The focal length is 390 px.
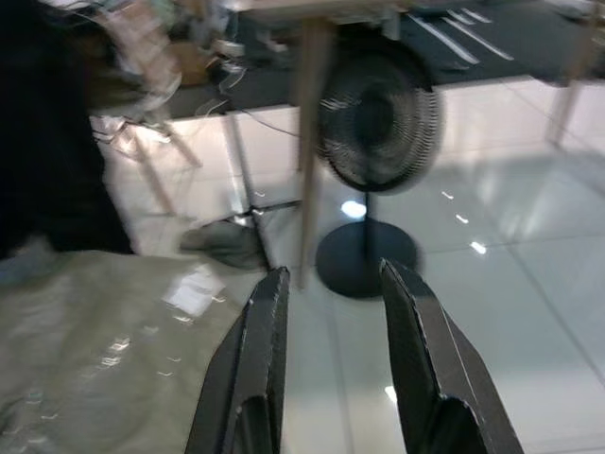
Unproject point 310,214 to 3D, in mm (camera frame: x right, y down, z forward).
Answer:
(9, -31, 918)

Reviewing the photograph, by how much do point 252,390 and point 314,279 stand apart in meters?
0.994

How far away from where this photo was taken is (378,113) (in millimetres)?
803

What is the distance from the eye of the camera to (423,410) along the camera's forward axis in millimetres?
72

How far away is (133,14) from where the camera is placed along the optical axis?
107.1 cm

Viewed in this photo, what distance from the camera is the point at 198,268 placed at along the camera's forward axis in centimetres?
68.1

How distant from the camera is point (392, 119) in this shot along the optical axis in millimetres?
810

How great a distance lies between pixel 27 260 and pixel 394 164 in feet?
2.612

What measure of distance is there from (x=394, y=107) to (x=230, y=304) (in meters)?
0.518

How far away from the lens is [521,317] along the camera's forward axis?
913 mm

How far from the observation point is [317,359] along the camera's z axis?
2.876 feet

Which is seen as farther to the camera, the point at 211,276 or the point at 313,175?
the point at 313,175

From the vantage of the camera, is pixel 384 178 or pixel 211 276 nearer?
pixel 211 276

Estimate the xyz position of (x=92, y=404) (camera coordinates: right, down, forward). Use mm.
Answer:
(-263, 217, 472)

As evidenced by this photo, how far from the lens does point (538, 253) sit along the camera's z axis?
3.443 feet

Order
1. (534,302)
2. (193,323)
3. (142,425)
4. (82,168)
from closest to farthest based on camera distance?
(142,425)
(193,323)
(82,168)
(534,302)

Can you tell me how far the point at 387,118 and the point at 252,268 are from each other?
55.7 centimetres

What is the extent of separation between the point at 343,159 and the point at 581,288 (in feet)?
2.257

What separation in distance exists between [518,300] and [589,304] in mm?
159

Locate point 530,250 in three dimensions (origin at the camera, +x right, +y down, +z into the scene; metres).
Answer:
(0.617, 0.062, 1.061)

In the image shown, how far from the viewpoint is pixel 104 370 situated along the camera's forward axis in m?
0.502

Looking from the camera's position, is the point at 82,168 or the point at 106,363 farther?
the point at 82,168

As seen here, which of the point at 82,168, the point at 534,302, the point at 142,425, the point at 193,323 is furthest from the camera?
the point at 534,302
